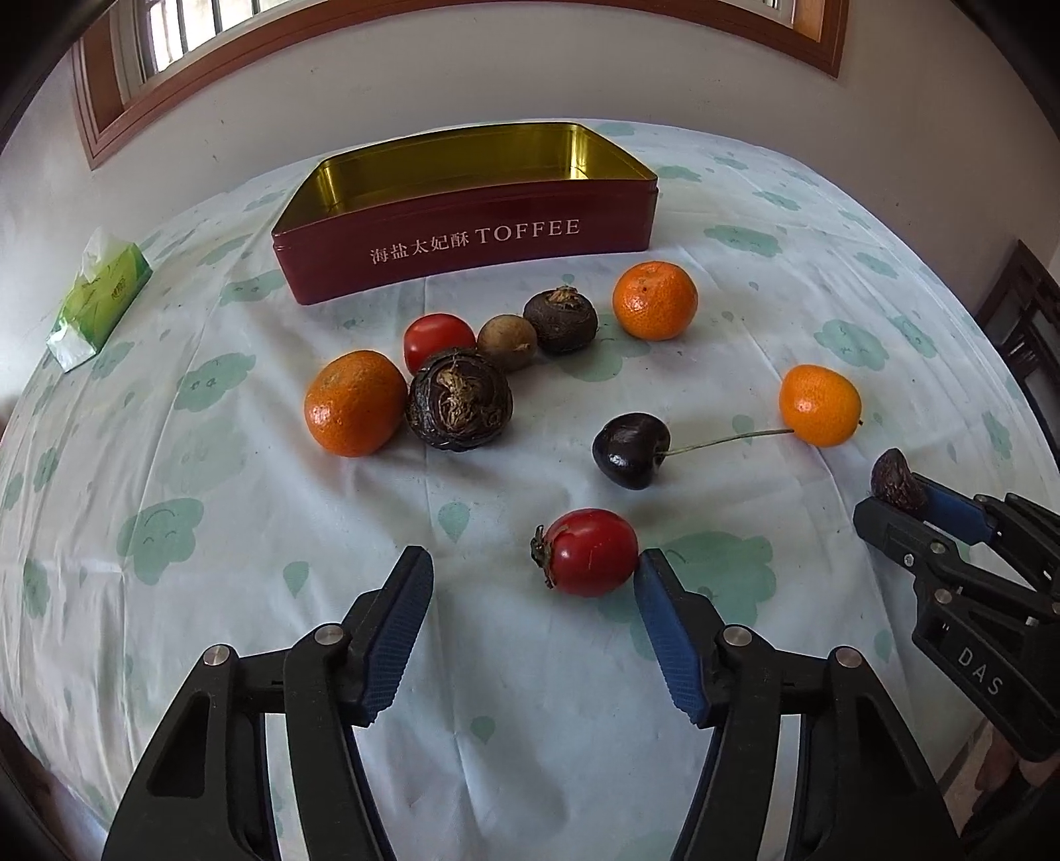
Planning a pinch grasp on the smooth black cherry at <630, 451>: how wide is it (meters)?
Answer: Approximately 0.024 m.
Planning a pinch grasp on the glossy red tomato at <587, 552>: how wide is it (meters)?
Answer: Approximately 0.029 m.
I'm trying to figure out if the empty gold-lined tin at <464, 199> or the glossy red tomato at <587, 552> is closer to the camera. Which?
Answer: The glossy red tomato, I think.
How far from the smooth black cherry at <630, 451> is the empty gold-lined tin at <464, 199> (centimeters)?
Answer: Just about 15.9 cm.
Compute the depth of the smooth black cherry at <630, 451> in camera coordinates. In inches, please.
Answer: It's roughly 5.3 in from the lens.
